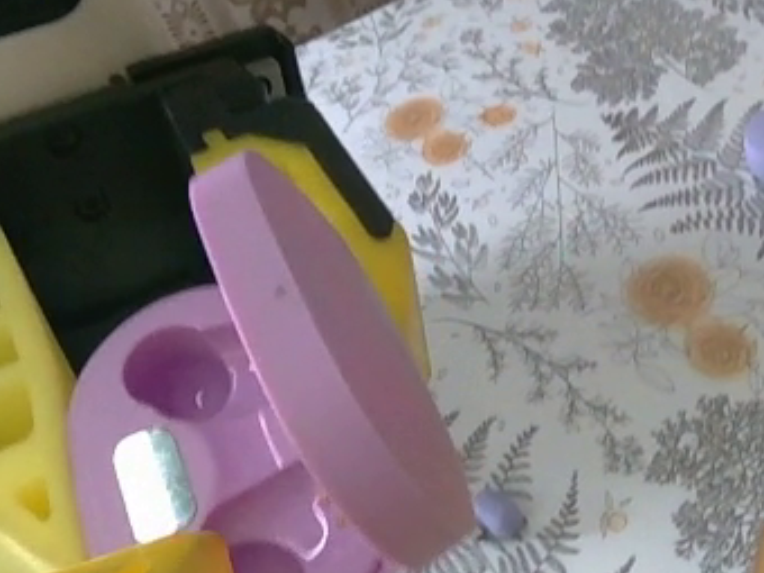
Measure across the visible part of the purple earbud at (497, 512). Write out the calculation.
Actual span: about 2.2 cm
Edges: (485, 488), (510, 538)
Span in the image = sqrt((510 - 485)^2 + (538 - 488)^2) = 56 px
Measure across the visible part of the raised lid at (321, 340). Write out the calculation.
Actual span: about 5.6 cm
Edges: (223, 163), (440, 556)
Span in the image = sqrt((440 - 223)^2 + (556 - 163)^2) = 449 px
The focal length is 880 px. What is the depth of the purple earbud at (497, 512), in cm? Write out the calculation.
Distance from the camera = focal length * actual span / span in the image = 880 * 2.2 / 56 = 34.6 cm
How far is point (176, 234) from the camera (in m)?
0.183
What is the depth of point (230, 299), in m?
0.102
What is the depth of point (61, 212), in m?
0.170
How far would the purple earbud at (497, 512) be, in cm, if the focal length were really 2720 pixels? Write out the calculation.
Distance from the camera = focal length * actual span / span in the image = 2720 * 2.2 / 56 = 106.9 cm
